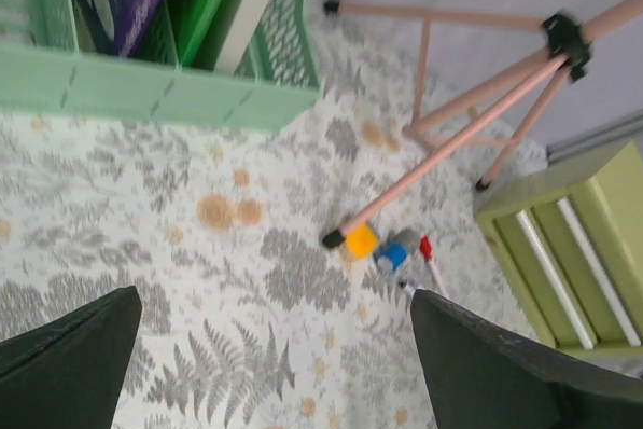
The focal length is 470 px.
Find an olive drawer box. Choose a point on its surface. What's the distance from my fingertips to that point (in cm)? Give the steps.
Where the fingertips would meet: at (273, 298), depth ≈ 14.9 cm
Olive drawer box: at (577, 224), depth ≈ 64.2 cm
Ahead = object depth − fingertip depth = 64.2 − 14.9 = 49.3 cm
Right of the fingertips ≈ 41.9 cm
Down from the fingertips ≈ -4.0 cm
Distance = √(ahead² + right² + down²) = √(49.3² + 41.9² + (-4.0)²) = 64.8 cm
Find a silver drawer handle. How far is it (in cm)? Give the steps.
Pixel: (581, 329)
Edge pixels: (518, 212), (591, 349)
Apparent size = √((591 − 518)² + (349 − 212)²) = 155 px
Real size ≈ 24.5 cm
Distance = focal length × real size ÷ apparent size = 470 × 24.5 ÷ 155 = 74.3 cm
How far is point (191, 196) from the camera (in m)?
0.467
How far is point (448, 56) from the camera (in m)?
0.750
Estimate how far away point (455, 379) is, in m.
0.112
